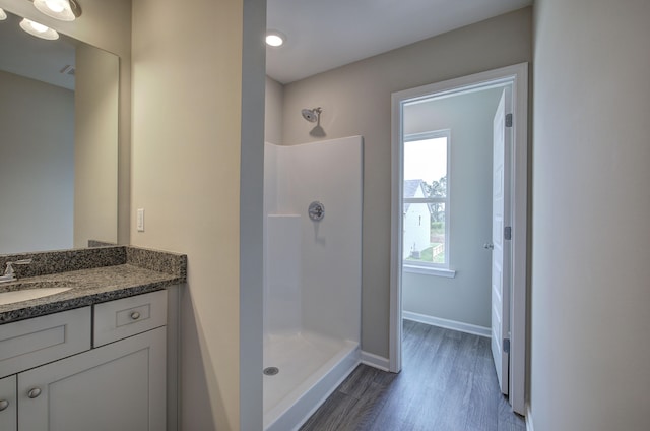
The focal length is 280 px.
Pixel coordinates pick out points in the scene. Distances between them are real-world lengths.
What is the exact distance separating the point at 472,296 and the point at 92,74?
3428 millimetres

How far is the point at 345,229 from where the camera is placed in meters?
2.38

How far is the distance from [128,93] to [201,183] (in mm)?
877

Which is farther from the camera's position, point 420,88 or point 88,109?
point 420,88

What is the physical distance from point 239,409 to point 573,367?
1174mm

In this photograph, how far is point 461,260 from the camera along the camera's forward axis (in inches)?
116

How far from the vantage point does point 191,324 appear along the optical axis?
130 cm

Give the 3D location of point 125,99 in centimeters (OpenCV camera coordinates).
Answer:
(-113, -66, 161)

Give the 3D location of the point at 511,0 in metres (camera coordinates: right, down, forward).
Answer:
(1.08, -1.24, 1.63)

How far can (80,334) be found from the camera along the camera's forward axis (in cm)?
102

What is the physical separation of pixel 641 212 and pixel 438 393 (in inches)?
72.1

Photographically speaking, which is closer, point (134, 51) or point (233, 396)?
point (233, 396)

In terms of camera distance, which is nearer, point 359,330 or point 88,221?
point 88,221

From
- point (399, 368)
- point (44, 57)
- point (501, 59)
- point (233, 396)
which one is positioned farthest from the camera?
point (399, 368)

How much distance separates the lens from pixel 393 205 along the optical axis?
7.02ft

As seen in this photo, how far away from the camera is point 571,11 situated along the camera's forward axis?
0.91 meters

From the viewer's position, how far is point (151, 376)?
1.23 metres

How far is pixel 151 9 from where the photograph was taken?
1499mm

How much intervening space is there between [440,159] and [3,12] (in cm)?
326

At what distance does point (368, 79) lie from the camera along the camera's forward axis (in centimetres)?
228

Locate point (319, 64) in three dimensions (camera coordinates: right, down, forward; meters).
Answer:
(-0.05, -1.27, 2.38)

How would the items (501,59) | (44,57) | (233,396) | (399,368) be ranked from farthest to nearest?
(399,368) → (501,59) → (44,57) → (233,396)

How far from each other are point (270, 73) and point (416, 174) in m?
1.90
